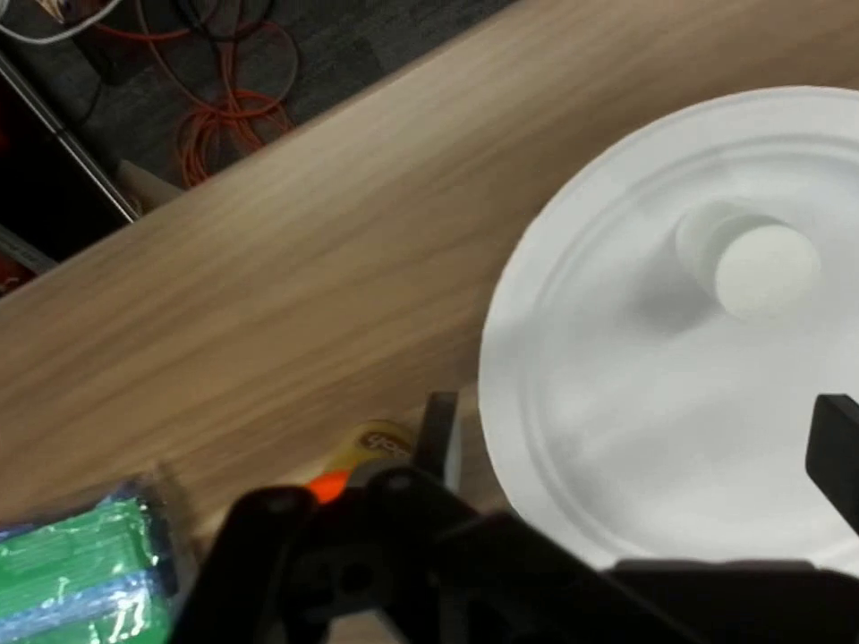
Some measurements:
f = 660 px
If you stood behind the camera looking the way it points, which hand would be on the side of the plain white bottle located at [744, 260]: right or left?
right
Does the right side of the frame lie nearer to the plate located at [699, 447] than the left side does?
yes
